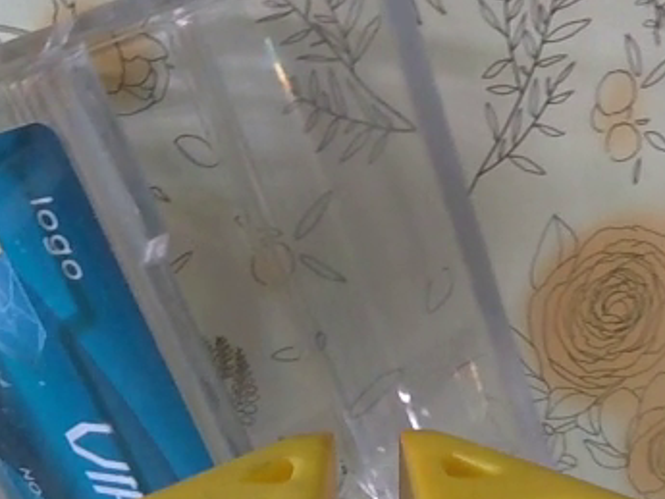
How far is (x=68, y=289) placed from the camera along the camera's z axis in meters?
0.098

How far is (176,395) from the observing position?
99 mm

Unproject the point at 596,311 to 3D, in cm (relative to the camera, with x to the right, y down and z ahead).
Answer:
(5.8, 1.3, 16.4)

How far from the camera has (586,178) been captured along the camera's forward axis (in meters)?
0.154

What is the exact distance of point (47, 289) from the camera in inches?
3.93

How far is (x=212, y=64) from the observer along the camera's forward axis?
0.431 ft

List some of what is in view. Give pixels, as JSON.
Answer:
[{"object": "clear plastic box", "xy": [297, 162]}]

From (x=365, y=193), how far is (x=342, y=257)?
0.013 m

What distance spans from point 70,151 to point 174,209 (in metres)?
0.052

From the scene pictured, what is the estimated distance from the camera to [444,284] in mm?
154

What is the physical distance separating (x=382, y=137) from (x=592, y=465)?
93 mm

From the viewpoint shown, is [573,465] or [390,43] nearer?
[390,43]

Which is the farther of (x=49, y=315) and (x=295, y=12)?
(x=295, y=12)

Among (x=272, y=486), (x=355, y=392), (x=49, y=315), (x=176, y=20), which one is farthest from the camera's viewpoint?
(x=355, y=392)

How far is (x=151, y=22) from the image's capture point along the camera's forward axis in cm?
12.7

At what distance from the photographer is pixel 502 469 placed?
0.080 metres

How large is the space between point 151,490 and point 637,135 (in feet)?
0.378

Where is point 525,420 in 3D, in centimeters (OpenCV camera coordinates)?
(4.2, 3.7, 16.7)
